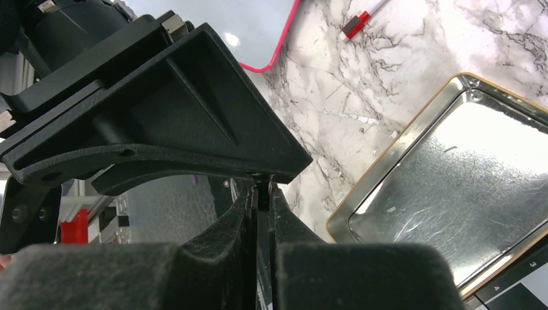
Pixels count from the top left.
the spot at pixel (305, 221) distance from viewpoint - 0.368 m
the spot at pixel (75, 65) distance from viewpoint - 0.118 m
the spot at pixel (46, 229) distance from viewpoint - 0.166 m
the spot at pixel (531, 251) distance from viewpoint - 0.207 m
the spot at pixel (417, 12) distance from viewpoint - 0.296 m
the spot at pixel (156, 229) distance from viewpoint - 0.639 m
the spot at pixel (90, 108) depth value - 0.109 m
